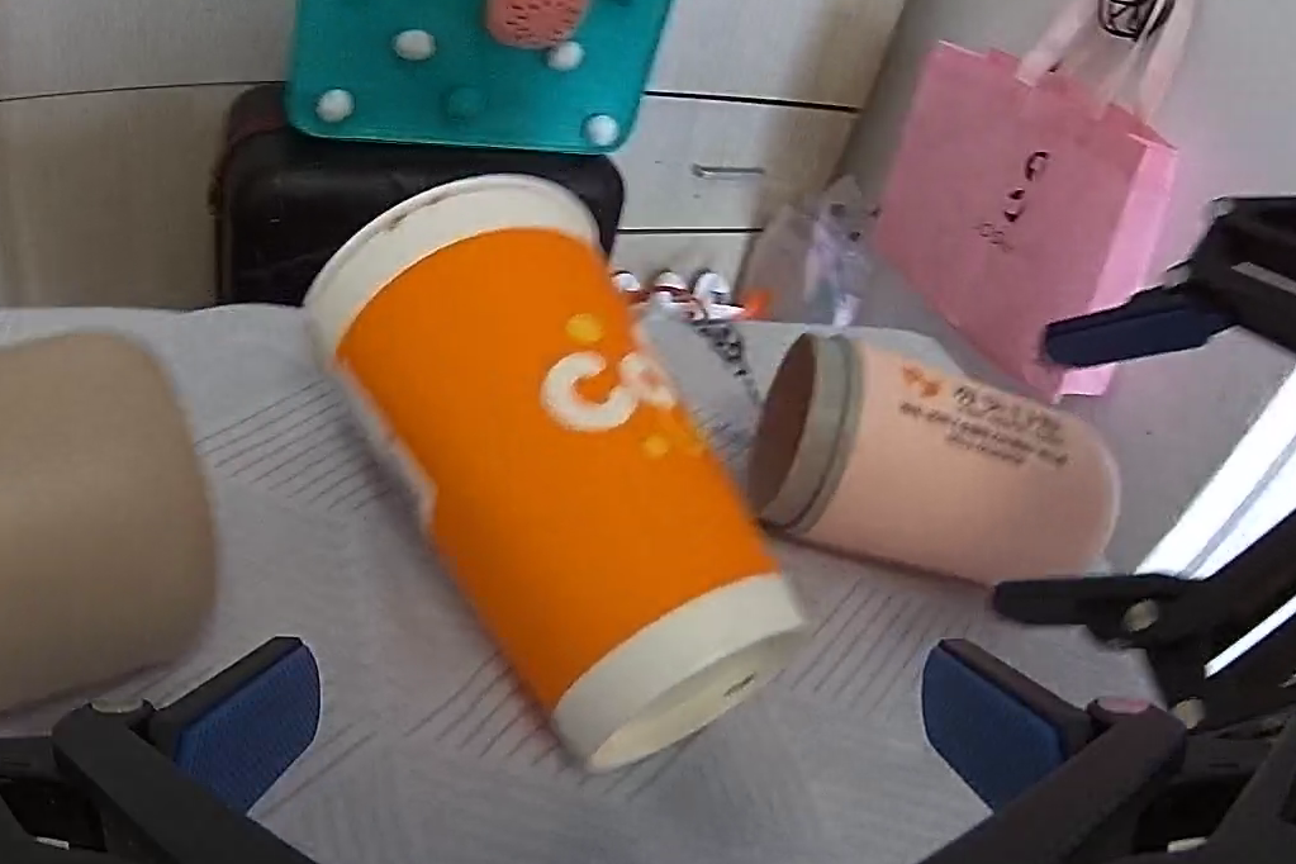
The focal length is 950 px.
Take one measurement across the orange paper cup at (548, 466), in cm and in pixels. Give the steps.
Actual size: about 6.5 cm
Endpoints: (430, 537), (674, 392)
Size in the image = sqrt((674 - 430)^2 + (537 - 392)^2) = 284 px
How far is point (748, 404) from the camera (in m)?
0.330
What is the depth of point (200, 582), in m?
0.177
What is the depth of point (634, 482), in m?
0.197
